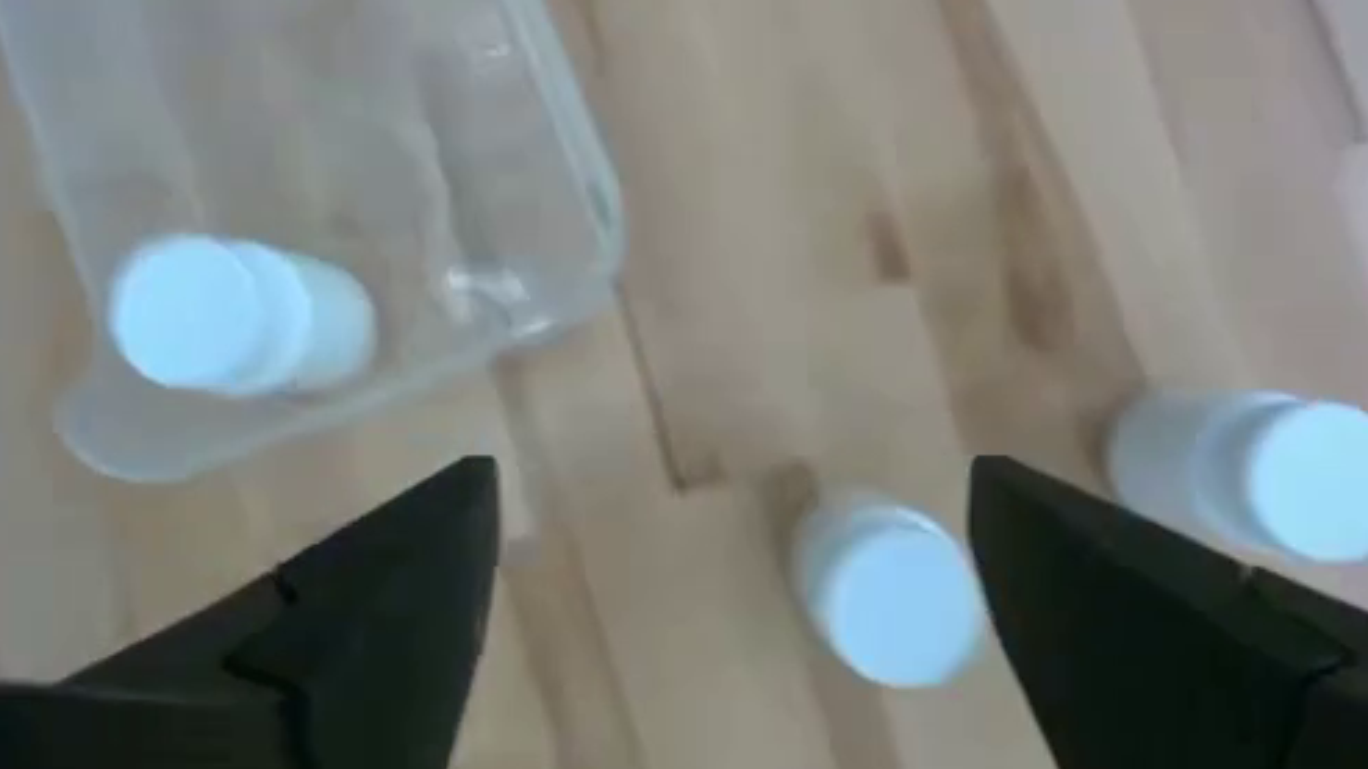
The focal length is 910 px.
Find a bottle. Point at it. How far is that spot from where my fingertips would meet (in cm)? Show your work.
Where the fingertips would meet: at (759, 511), depth: about 10.9 cm
Bottle: at (1258, 467), depth: about 19.8 cm
Forward = object depth - fingertip depth = 19.8 - 10.9 = 8.9 cm
Right of the fingertips: about 11.9 cm
Down from the fingertips: about 0.6 cm
Total distance = sqrt(forward^2 + right^2 + down^2) = sqrt(8.9^2 + 11.9^2 + 0.6^2) = 14.9 cm
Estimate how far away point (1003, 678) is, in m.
0.27
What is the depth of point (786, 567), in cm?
26.9
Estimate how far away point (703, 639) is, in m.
0.27
